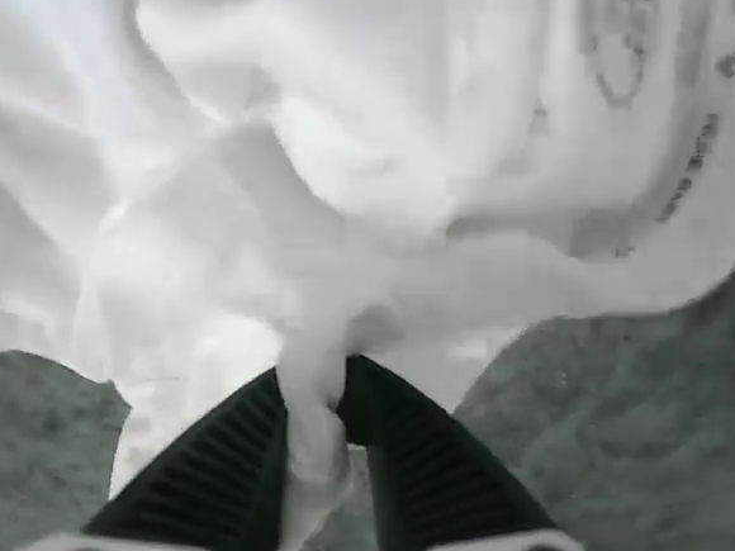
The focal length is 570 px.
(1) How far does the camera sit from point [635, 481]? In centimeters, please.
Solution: approx. 18.4 centimeters
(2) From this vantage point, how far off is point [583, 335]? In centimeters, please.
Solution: approx. 15.8 centimeters
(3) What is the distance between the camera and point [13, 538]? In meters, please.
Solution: approx. 0.216 meters
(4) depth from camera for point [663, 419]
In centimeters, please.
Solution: approx. 17.1 centimeters
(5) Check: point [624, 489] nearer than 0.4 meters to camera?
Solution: yes
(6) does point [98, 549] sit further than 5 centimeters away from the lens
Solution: yes
